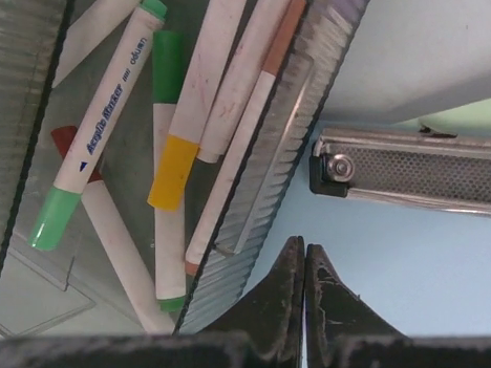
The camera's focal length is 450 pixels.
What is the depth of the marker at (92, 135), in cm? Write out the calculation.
True span ≈ 12.2 cm
Edges: (38, 249), (157, 0)
Span in the image = √((157 - 38)² + (249 - 0)²) = 276 px
Depth = focal length × true span / span in the image = 450 × 12.2 / 276 = 19.9 cm
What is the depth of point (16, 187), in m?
0.167
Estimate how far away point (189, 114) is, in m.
0.181
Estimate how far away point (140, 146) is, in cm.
21.7
